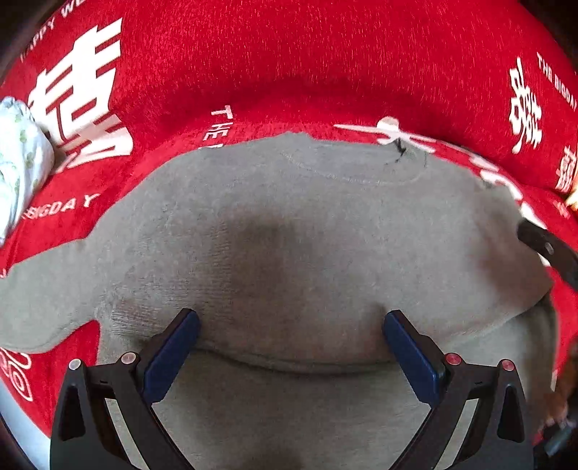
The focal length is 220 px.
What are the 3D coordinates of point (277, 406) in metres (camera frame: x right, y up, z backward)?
(-0.007, -0.082, -0.093)

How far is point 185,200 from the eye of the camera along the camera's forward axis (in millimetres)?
166

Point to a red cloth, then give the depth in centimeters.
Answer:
[289,65], 20.5 centimeters

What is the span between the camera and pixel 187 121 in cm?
27.6

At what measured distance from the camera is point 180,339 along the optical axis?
0.086 meters

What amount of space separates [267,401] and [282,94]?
1.055 feet

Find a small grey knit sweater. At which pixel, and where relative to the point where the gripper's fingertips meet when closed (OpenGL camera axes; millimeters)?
(289, 231), offset (-1, 45, -22)

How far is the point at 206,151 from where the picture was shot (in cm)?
20.5

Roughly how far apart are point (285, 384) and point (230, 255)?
8.5cm

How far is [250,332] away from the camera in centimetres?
11.4

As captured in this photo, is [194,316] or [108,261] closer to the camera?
[194,316]

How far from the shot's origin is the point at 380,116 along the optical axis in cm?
27.2

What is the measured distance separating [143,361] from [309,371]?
8.0 centimetres

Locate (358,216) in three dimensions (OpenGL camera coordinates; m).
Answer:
(0.052, 0.023, -0.163)

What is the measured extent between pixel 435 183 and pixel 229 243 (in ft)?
0.684

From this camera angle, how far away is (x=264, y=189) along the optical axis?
0.573 ft

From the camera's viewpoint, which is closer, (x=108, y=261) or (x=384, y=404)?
(x=384, y=404)

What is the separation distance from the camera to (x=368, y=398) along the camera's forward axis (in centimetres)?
9.5

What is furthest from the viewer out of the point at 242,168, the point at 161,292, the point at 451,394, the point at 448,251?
the point at 242,168
